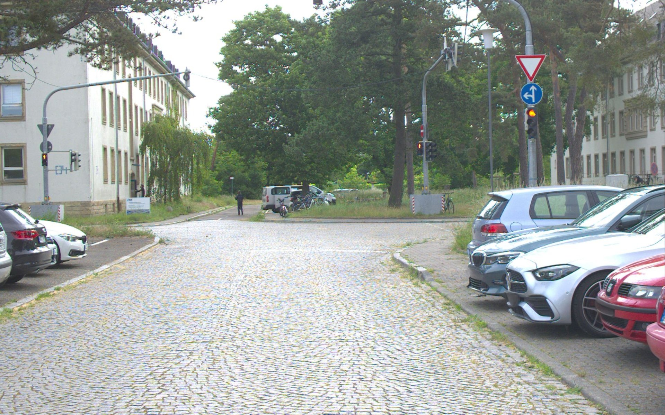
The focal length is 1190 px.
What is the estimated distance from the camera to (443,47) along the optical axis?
186 ft

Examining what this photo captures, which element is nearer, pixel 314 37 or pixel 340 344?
pixel 340 344

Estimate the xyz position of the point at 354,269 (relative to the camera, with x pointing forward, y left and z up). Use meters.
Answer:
(21.37, -0.44, -1.20)

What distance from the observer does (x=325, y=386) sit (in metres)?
9.00

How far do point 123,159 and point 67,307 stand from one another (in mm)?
58702

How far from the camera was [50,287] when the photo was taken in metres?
19.4

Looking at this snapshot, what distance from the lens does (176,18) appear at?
38214mm

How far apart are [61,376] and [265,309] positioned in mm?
5208

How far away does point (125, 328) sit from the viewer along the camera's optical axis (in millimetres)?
13155

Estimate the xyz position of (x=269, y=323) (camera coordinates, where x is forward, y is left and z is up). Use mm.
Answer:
(13139, 674, -1324)

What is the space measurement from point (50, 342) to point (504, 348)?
4553mm

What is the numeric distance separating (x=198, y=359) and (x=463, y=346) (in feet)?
8.50

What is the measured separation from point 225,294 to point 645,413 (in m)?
9.65

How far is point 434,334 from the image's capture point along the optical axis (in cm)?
1241

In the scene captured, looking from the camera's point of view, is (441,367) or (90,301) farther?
(90,301)

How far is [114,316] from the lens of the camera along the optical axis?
566 inches

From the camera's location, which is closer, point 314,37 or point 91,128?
point 91,128

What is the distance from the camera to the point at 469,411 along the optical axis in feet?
26.6

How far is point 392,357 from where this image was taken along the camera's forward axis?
1054cm

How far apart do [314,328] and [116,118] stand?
5979 centimetres

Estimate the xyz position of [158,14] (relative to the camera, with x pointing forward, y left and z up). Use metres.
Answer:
(33.71, 4.87, 5.33)

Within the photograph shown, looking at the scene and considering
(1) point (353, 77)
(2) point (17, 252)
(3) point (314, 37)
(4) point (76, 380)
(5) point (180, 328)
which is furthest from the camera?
(3) point (314, 37)

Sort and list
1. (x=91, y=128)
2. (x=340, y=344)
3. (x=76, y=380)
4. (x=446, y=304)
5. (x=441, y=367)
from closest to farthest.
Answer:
(x=76, y=380) < (x=441, y=367) < (x=340, y=344) < (x=446, y=304) < (x=91, y=128)
